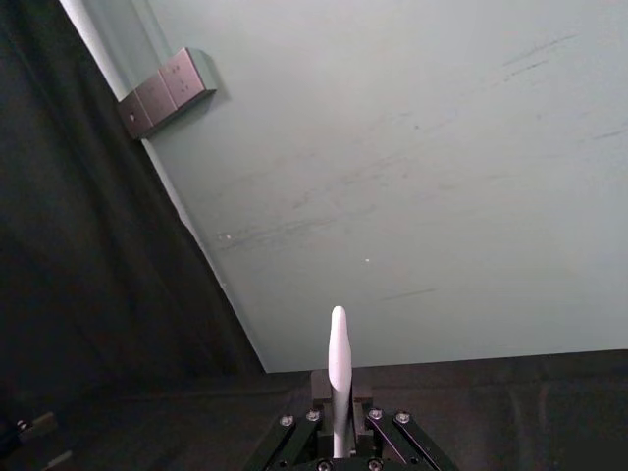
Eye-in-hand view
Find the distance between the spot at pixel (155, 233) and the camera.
~92.6 centimetres
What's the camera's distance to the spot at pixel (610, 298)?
~62.5 centimetres
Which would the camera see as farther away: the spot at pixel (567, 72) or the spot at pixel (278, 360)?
The spot at pixel (278, 360)
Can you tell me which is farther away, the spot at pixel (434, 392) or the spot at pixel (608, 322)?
The spot at pixel (608, 322)
